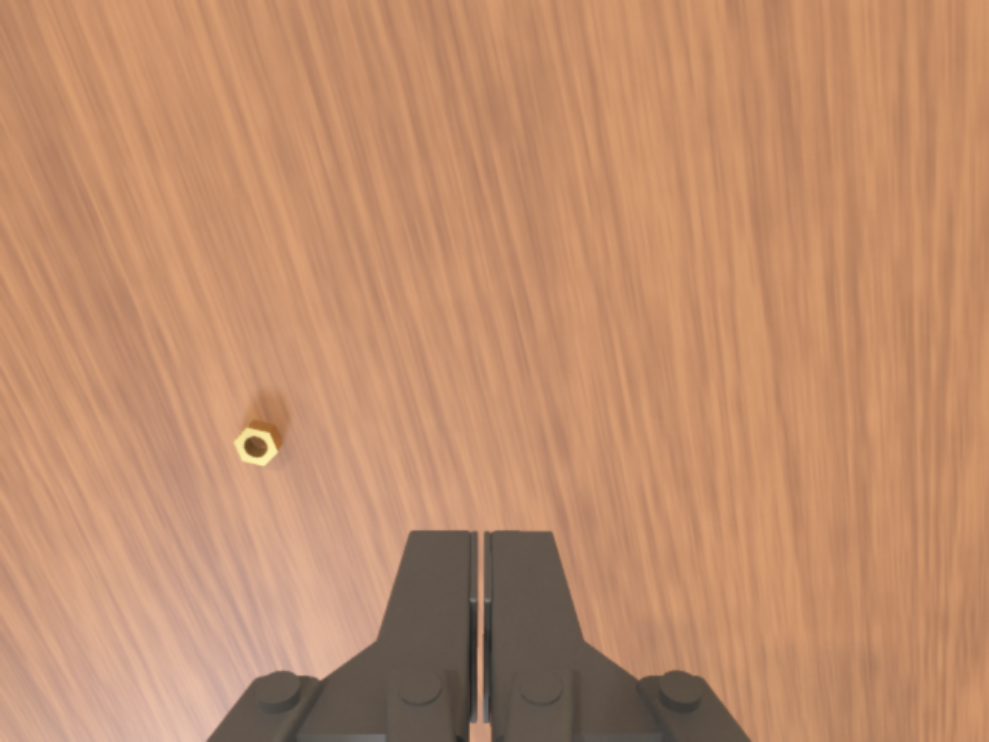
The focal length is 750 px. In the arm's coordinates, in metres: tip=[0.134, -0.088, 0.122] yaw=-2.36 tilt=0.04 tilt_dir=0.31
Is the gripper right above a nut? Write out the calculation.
Nut: pixel (255, 452)
Going straight down, the gripper lands at: (496, 321)
Offset right in the image ≈ -0.082 m
Offset up in the image ≈ -0.048 m
Image right, in the arm's axes = (cos(yaw), sin(yaw)) = (cos(-2.36), sin(-2.36)) = (-0.710, -0.704)
Image up, in the arm's axes = (-sin(yaw), cos(yaw)) = (0.704, -0.710)
Move = offset right · image right + offset up · image up = -0.082 · (-0.710, -0.704) + (-0.048) · (0.704, -0.710) = (0.024, 0.092) m
Goal = tip + move = (0.134, -0.088) + (0.024, 0.092) = (0.158, 0.004) m
Length of the move = √(0.024² + 0.092²) = 0.095 m
Lined up (within 0.02 m)? 0.095 ≥ 0.02, so no
